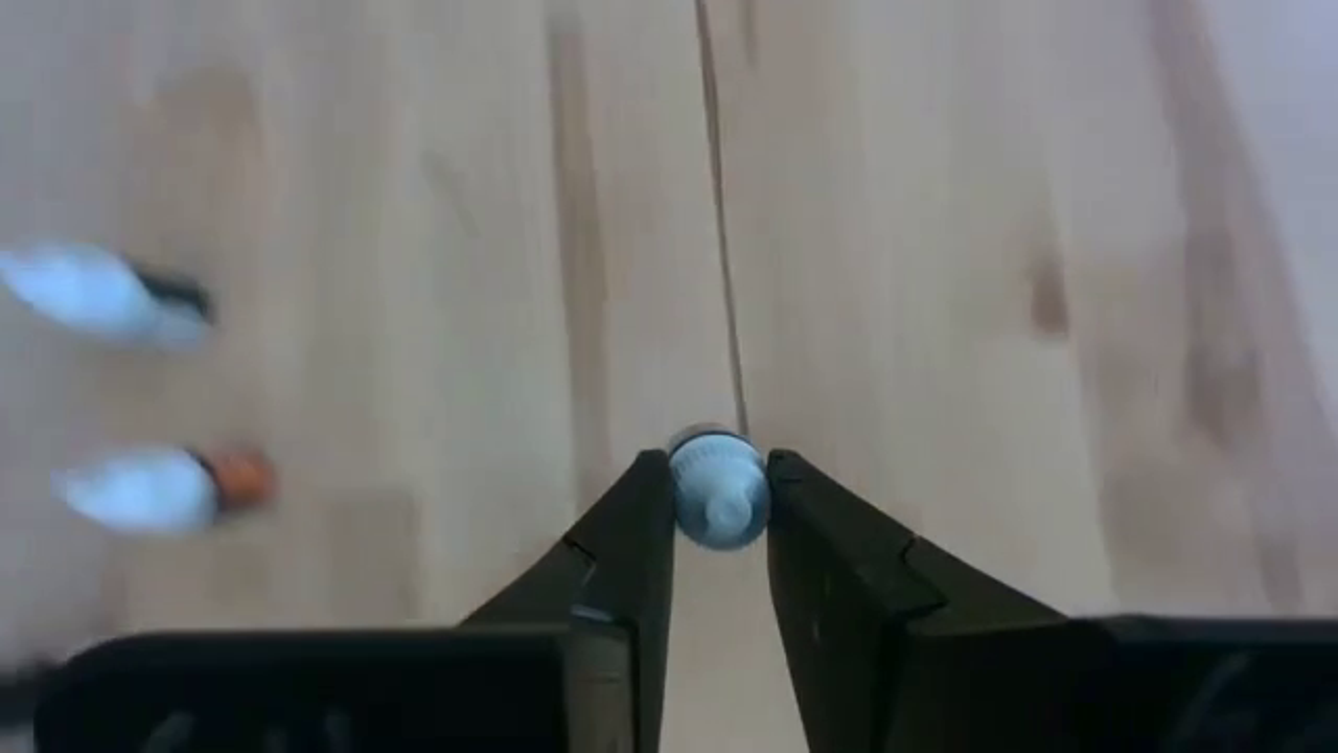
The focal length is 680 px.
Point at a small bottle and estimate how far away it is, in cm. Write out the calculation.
Location: (136, 306)
Edge pixels: (90, 334), (118, 255)
Apparent span = √((118 - 90)² + (334 - 255)²) = 84 px
Real span ≈ 2.1 cm
Distance from the camera = focal length × real span / apparent span = 680 × 2.1 / 84 = 17.0 cm
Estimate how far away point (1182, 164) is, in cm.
17.6
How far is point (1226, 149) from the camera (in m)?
0.176
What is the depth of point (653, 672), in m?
0.065
